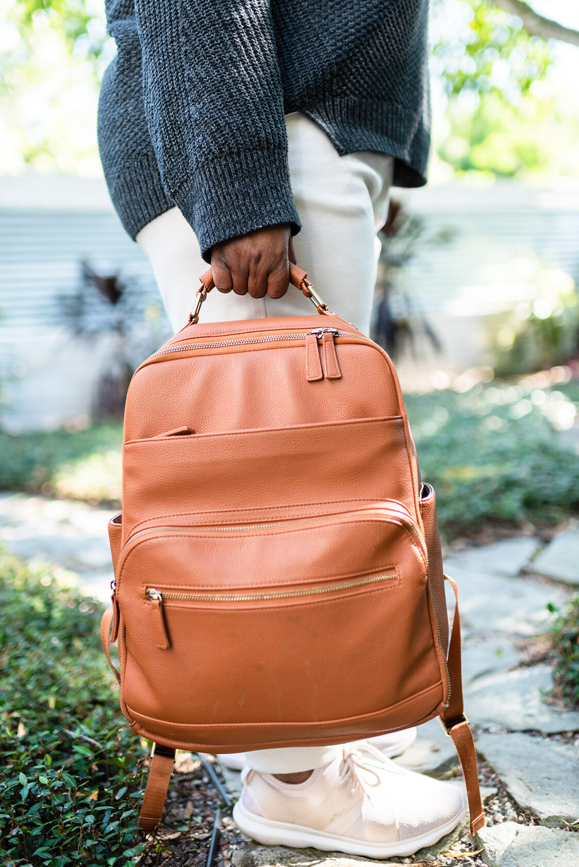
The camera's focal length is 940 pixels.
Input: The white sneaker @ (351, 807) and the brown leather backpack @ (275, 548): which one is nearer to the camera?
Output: The brown leather backpack
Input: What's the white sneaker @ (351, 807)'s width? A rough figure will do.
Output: 0.12 m
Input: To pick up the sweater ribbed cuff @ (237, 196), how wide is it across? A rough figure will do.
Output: 0.11 m
